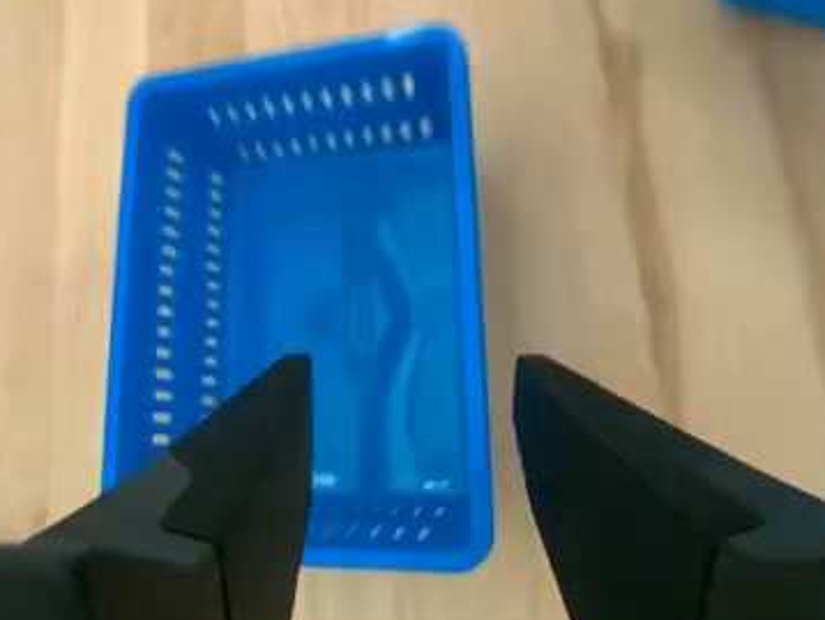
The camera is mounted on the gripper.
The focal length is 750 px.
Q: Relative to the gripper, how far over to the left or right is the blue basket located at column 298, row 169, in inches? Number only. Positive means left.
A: 1.2
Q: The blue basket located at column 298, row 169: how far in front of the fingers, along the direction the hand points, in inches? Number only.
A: 7.3
